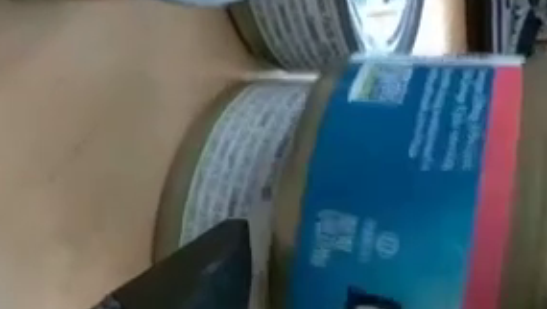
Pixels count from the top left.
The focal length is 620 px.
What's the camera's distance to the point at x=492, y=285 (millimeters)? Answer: Estimated at 86 mm.
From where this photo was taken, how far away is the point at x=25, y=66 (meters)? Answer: 0.097 m, roughly.
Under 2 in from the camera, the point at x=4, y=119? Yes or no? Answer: no
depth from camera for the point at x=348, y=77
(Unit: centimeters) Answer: Approximately 10.8 cm.
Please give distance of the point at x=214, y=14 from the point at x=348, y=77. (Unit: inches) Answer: About 1.8 in apart.
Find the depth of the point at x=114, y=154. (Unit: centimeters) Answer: It's about 11.6 cm away.
